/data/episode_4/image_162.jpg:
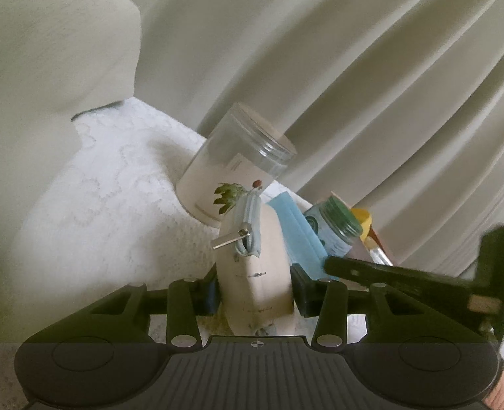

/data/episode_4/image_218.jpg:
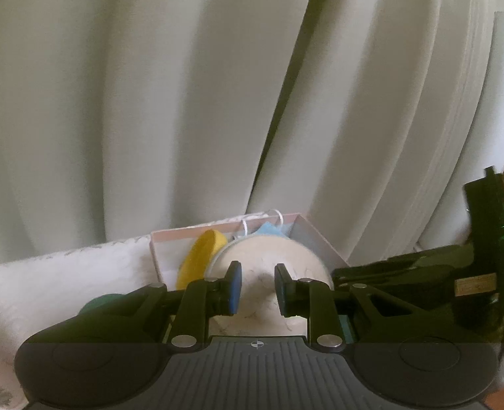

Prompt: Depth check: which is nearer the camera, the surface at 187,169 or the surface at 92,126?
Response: surface at 92,126

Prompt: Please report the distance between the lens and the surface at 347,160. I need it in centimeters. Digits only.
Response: 39.5

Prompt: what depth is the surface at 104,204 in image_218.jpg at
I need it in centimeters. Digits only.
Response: 26.1

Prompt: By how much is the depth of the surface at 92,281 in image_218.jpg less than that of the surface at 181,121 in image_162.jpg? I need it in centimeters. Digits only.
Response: 14.1

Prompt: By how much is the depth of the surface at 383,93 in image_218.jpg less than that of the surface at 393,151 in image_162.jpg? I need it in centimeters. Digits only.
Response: 16.1

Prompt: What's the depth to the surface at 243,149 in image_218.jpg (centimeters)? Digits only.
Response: 31.9

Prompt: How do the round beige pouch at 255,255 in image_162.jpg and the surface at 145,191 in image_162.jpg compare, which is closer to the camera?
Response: round beige pouch at 255,255 in image_162.jpg

